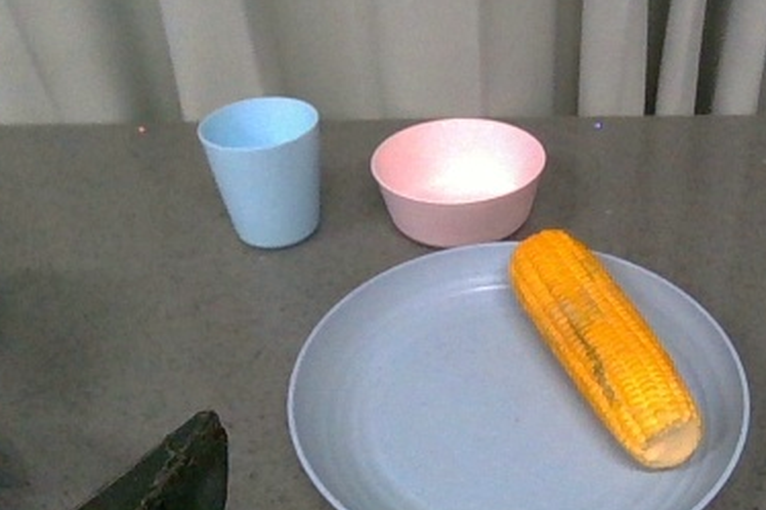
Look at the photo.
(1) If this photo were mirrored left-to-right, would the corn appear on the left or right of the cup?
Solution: left
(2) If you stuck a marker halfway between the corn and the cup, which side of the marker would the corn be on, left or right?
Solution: right
